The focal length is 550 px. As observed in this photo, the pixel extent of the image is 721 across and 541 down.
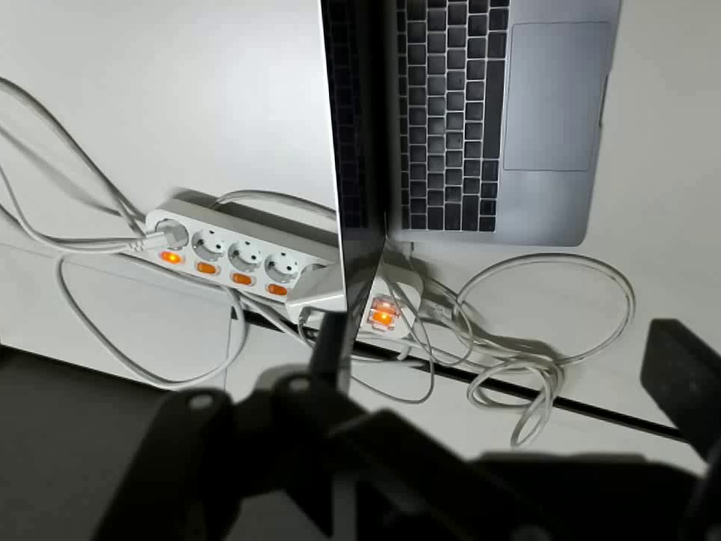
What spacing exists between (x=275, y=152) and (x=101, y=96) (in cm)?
19.4

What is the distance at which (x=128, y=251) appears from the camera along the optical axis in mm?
695

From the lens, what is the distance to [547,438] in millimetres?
723

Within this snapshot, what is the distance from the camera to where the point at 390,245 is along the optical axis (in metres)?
0.624

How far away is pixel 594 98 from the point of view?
506 mm

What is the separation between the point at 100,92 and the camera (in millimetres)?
610

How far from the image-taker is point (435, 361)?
26.73 inches

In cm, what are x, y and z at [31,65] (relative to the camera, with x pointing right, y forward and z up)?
(-34.8, 61.1, 21.7)

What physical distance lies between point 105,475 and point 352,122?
589mm

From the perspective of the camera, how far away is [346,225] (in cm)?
41.3

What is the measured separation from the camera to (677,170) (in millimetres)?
525

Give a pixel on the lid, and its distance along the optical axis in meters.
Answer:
(358, 150), 0.442 meters

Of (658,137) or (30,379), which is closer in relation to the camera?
(658,137)

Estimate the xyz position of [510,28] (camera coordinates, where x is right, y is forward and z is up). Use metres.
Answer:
(0.136, 0.492, 0.219)

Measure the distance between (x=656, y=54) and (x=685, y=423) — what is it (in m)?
0.458

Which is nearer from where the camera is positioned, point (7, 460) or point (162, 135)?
point (162, 135)

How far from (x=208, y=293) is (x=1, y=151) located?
0.282 meters

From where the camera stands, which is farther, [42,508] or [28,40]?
[42,508]
